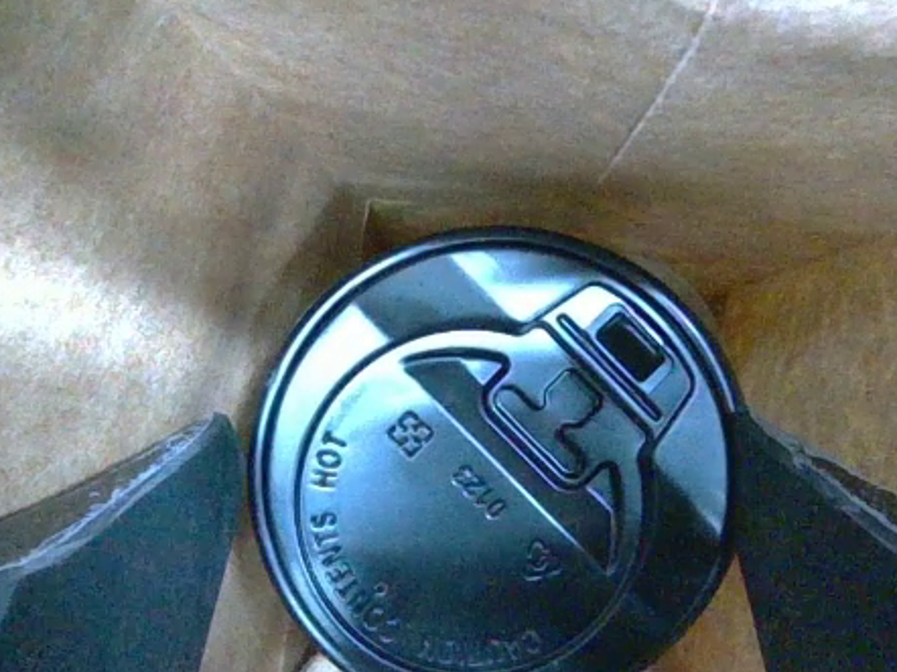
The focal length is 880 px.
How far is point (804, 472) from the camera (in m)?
0.115
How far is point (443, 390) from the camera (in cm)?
13.7
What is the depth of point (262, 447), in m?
0.137
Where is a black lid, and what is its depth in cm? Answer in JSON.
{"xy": [496, 427], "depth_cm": 13.7}
